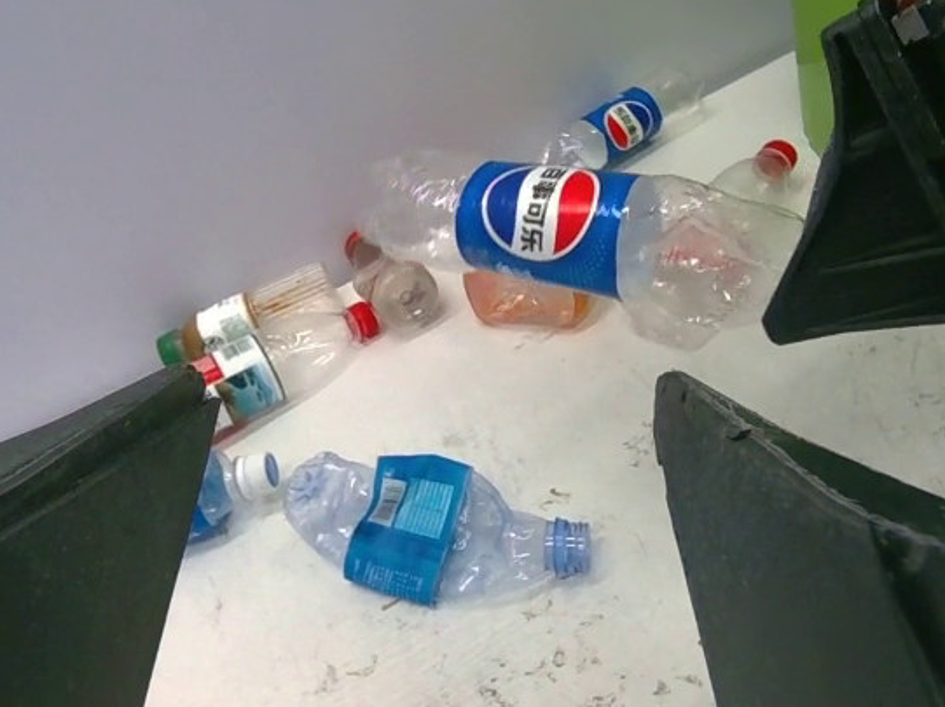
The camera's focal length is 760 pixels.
Q: To slide the bottle located at 510,549 toward the white cap located at 254,470, which way do I push it, right or left, from the camera's view?
A: Left
Q: If the white cap located at 254,470 and the bottle located at 510,549 were packed into a tray keeping their left-to-right order from the photo, which end would the bottle located at 510,549 go in, left or right?
A: Right
